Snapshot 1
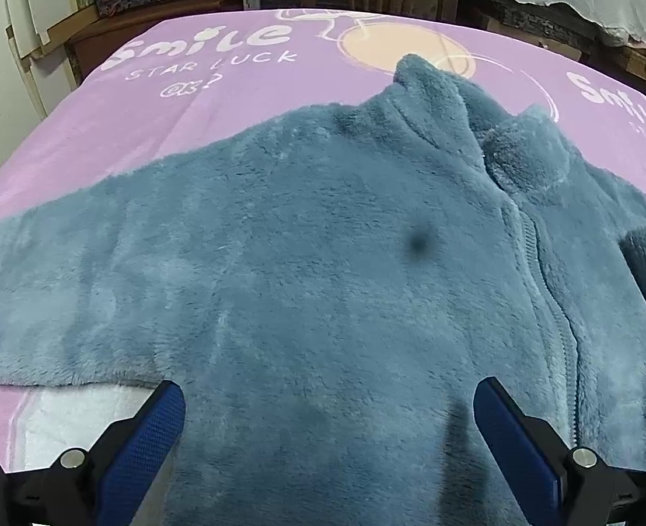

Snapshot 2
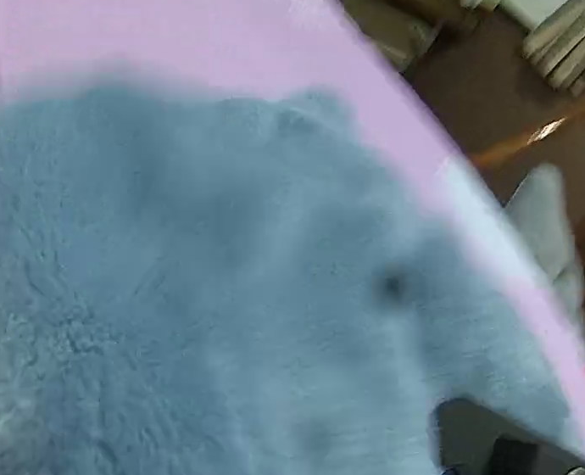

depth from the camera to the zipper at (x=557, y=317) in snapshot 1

13.7 centimeters.

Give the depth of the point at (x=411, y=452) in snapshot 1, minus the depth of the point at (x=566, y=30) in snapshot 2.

-123.5 centimeters.

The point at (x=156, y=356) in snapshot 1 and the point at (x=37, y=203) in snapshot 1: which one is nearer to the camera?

The point at (x=156, y=356) in snapshot 1.

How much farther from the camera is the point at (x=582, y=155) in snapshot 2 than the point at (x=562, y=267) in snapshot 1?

116.2 centimeters.

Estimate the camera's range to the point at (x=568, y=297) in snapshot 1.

14.3 centimeters.

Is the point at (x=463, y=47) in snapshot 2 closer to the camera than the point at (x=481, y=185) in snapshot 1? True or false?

False.

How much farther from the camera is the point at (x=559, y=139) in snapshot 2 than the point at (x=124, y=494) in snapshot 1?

130.8 centimeters.

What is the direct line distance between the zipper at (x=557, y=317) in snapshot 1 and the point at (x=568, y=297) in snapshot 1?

1.5 centimeters.

